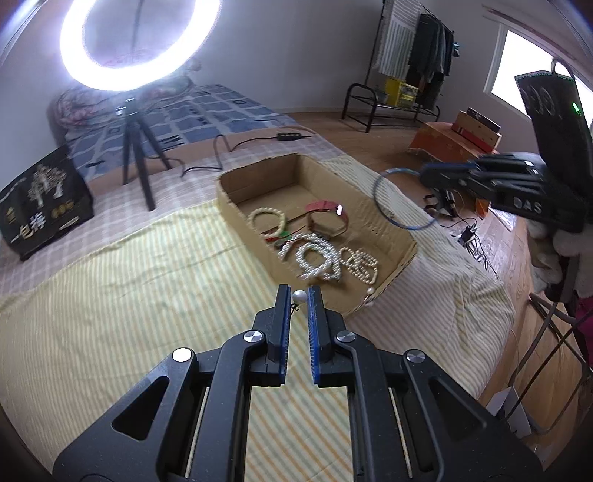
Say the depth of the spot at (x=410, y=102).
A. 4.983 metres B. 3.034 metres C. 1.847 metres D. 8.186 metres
C
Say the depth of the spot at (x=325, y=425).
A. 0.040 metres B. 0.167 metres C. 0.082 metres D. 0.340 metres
B
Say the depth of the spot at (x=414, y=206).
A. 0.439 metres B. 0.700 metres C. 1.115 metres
A
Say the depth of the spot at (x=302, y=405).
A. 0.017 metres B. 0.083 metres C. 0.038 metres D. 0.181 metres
D
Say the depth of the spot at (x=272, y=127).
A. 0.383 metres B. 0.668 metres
B
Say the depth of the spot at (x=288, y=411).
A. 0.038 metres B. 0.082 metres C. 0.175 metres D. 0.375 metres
C
